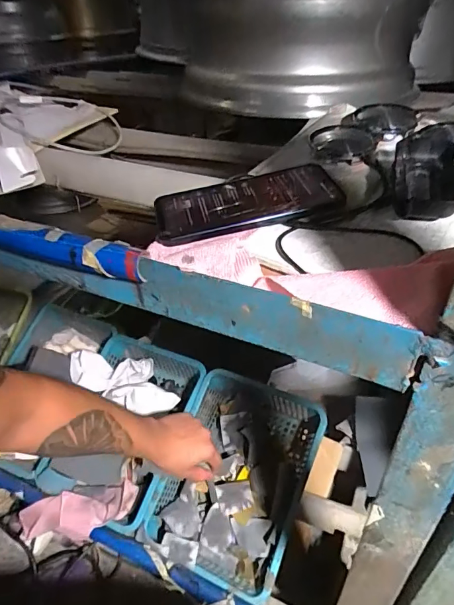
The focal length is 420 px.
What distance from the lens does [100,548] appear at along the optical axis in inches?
30.79

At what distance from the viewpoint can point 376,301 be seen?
26.6 centimetres

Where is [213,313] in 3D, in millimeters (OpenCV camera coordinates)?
(-9, 8, 291)

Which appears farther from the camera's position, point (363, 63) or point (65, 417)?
point (363, 63)

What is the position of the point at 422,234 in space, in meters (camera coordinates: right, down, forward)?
(0.156, -0.054, 0.335)

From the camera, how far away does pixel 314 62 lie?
69.3 cm

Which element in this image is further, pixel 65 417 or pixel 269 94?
pixel 269 94

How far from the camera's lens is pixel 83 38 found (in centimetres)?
194.1

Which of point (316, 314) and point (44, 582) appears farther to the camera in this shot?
point (44, 582)

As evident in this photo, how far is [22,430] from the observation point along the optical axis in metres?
0.426

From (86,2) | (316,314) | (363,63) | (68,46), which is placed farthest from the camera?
(86,2)

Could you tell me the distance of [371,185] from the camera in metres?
0.394

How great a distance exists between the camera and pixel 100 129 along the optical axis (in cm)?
64.3

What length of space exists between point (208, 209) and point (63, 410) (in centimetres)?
26.4

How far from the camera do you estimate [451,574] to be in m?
0.332

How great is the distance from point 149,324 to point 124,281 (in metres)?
0.845

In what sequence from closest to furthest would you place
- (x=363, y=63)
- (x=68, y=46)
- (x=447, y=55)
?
(x=363, y=63), (x=447, y=55), (x=68, y=46)

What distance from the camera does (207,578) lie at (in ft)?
2.051

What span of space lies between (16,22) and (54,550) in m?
1.817

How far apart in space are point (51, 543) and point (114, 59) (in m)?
1.320

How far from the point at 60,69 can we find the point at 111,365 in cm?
86.2

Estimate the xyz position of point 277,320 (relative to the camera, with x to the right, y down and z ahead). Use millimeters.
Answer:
(33, 11, 271)

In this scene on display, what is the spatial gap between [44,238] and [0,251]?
75mm
